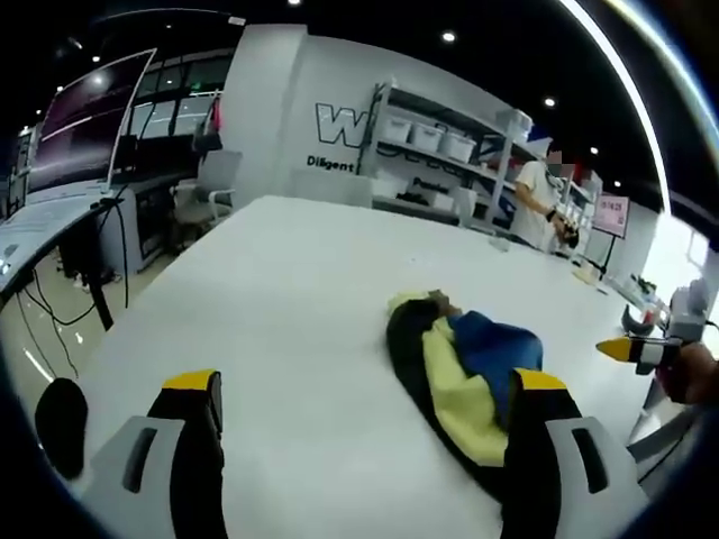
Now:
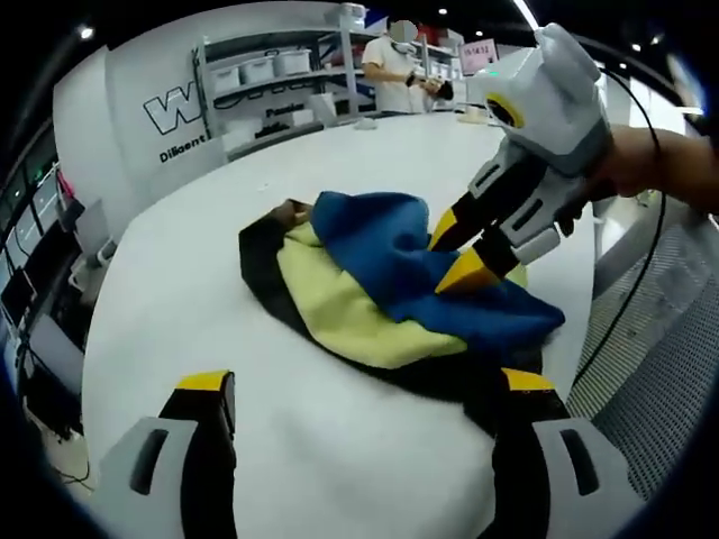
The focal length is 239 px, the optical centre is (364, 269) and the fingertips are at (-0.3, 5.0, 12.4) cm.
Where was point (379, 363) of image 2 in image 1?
[473, 457]
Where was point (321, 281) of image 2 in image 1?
[458, 373]
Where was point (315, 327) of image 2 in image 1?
[441, 405]
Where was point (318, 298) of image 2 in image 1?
[454, 384]
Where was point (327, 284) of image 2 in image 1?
[461, 378]
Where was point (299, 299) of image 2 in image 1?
[436, 377]
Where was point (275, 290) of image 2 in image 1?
[408, 361]
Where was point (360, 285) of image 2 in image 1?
[490, 391]
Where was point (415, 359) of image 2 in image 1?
[498, 465]
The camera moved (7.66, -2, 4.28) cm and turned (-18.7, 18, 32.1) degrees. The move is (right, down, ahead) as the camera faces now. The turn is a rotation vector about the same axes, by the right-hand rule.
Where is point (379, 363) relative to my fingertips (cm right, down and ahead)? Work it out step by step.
Same point in image 1: (473, 457)
Lens distortion: too large to triangulate
Depth by eye ≈ 14.4 cm
Right of the camera ≈ 0.9 cm
Down from the camera ≈ 6.0 cm
From the fingertips = (right, down, depth) − fingertips = (0.9, 6.0, 14.4) − (-0.3, 5.0, 12.4) = (1.2, 1.0, 2.0) cm
Between the fingers? no
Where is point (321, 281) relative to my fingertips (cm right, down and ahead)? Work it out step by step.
Same point in image 1: (458, 373)
Lens distortion: too large to triangulate
Depth by eye ≈ 19.5 cm
Right of the camera = (x − centre x) × depth / focal length = (321 − 364) × 19.5 / 239 = -3.5 cm
Down from the camera = (y − centre y) × depth / focal length = (281 − 269) × 19.5 / 239 = 1.0 cm
From the fingertips = (right, down, depth) − fingertips = (-3.5, 1.0, 19.5) − (-0.3, 5.0, 12.4) = (-3.2, -4.0, 7.1) cm
Between the fingers? no
